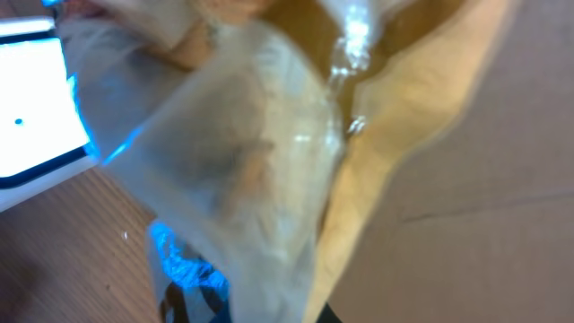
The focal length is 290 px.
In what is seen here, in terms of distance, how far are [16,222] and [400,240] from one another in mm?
294

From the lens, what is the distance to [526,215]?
0.218 m

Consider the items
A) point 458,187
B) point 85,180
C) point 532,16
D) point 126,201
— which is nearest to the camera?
point 532,16

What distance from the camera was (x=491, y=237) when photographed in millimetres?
233

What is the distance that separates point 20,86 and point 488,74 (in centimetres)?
27.6

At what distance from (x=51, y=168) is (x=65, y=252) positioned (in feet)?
0.309

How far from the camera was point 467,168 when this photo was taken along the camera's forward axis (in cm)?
21.5

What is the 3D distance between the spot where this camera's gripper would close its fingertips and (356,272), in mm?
220

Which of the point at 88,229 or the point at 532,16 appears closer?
the point at 532,16

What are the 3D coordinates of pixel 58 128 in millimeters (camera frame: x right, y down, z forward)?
(-130, -18, 166)

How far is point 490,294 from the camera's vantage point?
257mm

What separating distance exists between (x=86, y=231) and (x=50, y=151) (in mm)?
100

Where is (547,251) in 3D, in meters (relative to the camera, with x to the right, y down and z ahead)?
(0.205, 0.071, 0.225)

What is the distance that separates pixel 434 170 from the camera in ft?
0.731

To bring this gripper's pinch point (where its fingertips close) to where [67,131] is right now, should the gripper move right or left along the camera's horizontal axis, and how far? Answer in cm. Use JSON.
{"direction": "left", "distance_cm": 12.6}

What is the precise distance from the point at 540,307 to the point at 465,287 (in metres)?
0.058

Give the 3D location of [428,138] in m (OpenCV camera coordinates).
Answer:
(0.105, -0.016, 0.211)

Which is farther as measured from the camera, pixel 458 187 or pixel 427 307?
pixel 427 307

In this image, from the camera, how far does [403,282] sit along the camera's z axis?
10.93 inches

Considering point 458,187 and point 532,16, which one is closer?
point 532,16

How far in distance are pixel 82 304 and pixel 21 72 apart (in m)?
0.167

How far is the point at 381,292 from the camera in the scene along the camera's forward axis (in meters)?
0.291

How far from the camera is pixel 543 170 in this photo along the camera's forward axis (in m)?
0.201

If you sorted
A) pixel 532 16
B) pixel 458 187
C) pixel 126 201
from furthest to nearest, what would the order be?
1. pixel 126 201
2. pixel 458 187
3. pixel 532 16

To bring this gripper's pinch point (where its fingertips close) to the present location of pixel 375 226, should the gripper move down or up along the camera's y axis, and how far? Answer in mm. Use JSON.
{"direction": "down", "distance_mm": 24}

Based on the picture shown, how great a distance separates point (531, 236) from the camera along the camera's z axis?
22.3cm

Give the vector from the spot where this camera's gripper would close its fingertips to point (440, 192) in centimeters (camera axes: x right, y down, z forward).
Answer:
(12.4, -0.9, 13.4)
